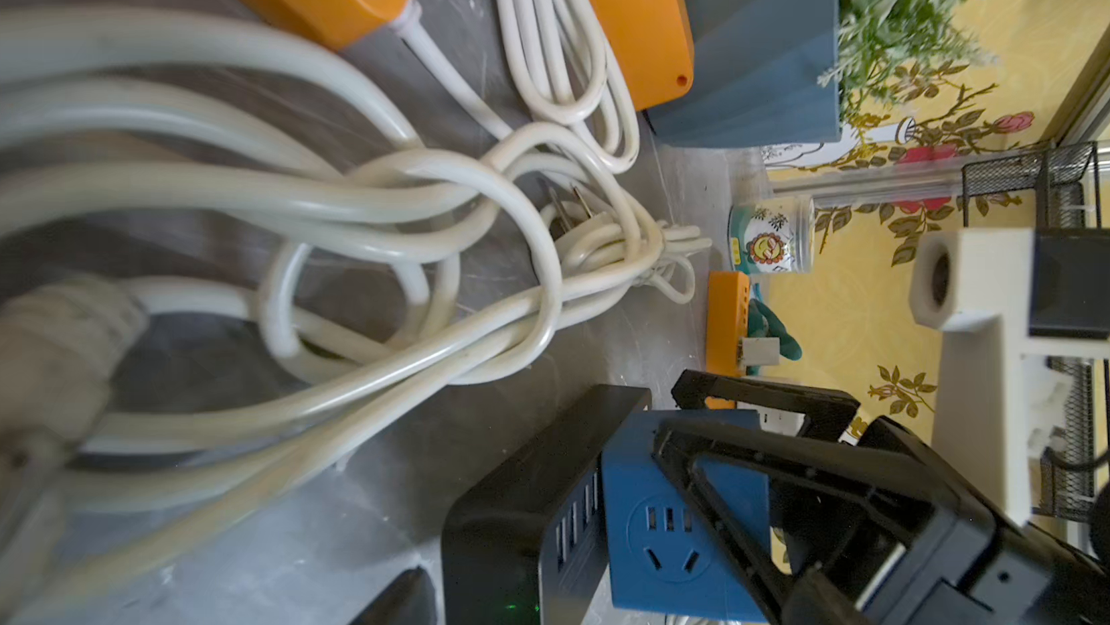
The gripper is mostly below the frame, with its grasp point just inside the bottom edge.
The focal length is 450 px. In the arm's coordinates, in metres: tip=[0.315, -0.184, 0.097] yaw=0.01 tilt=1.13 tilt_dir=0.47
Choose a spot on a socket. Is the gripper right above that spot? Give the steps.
Socket: at (507, 565)
Where the gripper would land: (344, 510)
Offset right in the picture ≈ 0.013 m
Offset up in the picture ≈ -0.009 m
Picture right, in the arm's axes = (cos(yaw), sin(yaw)) = (cos(0.01), sin(0.01)) = (1.000, 0.010)
Picture up, in the arm's axes = (-sin(yaw), cos(yaw)) = (-0.010, 1.000)
Move = offset right × picture right + offset up × picture up = 0.013 × (1.000, 0.010) + (-0.009) × (-0.010, 1.000) = (0.013, -0.009) m
Goal = tip + move = (0.315, -0.184) + (0.013, -0.009) = (0.328, -0.193) m
Distance to move = √(0.013² + (-0.009)²) = 0.016 m
Lined up (within 0.02 m)? 0.016 < 0.02, so yes
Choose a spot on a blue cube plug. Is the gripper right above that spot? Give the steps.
Blue cube plug: at (681, 530)
Where the gripper would land: (344, 510)
Offset right in the picture ≈ 0.060 m
Offset up in the picture ≈ -0.012 m
Picture right, in the arm's axes = (cos(yaw), sin(yaw)) = (cos(0.01), sin(0.01)) = (1.000, 0.010)
Picture up, in the arm's axes = (-sin(yaw), cos(yaw)) = (-0.010, 1.000)
Move = offset right × picture right + offset up × picture up = 0.060 × (1.000, 0.010) + (-0.012) × (-0.010, 1.000) = (0.060, -0.011) m
Goal = tip + move = (0.315, -0.184) + (0.060, -0.011) = (0.375, -0.195) m
Distance to move = √(0.060² + (-0.011)²) = 0.061 m
Lined up (within 0.02 m)? 0.061 ≥ 0.02, so no
